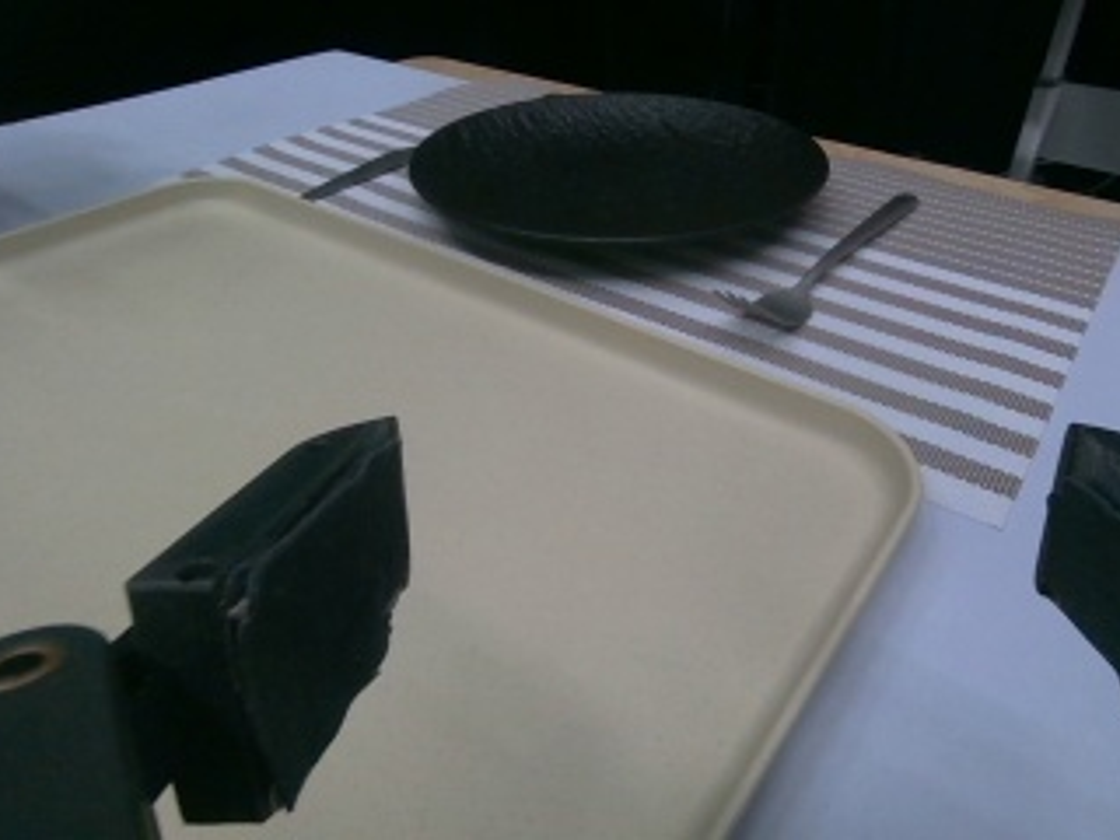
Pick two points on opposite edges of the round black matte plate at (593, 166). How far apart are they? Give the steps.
Actual size ≈ 20.2 cm
Opposite edges: (411, 169), (827, 169)
Size in pixels = 827 − 411 = 416 px
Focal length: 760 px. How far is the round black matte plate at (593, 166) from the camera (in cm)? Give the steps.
Depth = focal length × actual size ÷ size in pixels = 760 × 20.2 ÷ 416 = 36.9 cm
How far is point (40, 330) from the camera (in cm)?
28.6
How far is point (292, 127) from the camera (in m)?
0.481
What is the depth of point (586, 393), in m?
0.258
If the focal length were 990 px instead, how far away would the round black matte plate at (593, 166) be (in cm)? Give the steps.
Depth = focal length × actual size ÷ size in pixels = 990 × 20.2 ÷ 416 = 48.1 cm
